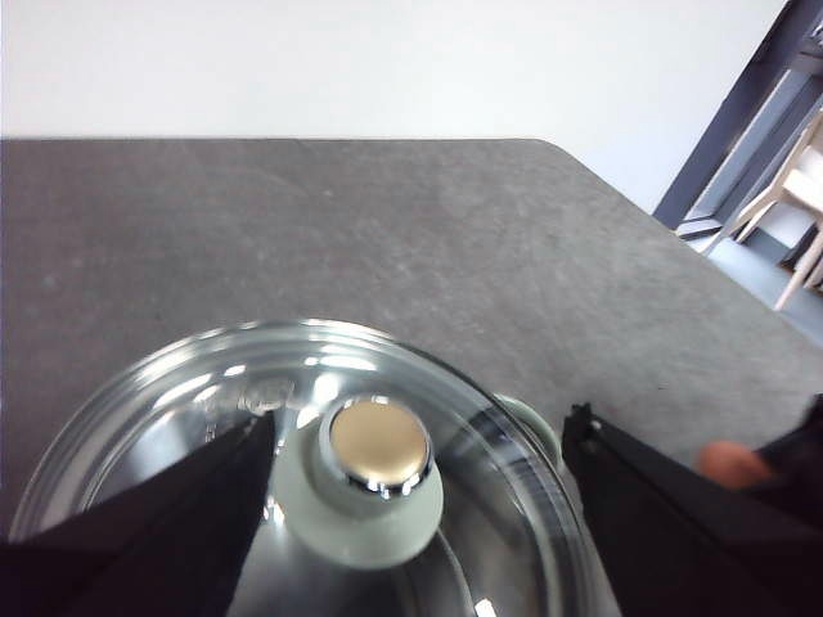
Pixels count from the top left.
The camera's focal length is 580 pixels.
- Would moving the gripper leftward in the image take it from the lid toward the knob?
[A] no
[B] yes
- A
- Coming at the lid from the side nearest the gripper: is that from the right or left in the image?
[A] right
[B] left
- A
